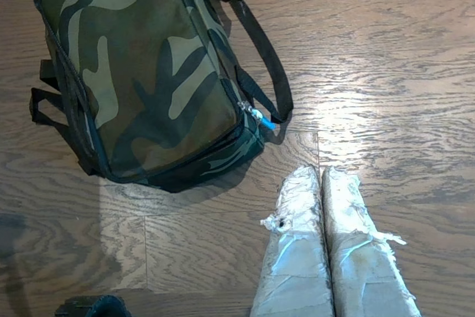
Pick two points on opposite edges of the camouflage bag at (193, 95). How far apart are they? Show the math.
True size: about 43.6 cm
Edge pixels: (31, 95), (291, 95)
Size in pixels = 291 - 31 = 260 px
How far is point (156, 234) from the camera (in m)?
0.584
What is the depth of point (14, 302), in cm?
59.1
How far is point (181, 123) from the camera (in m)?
0.425
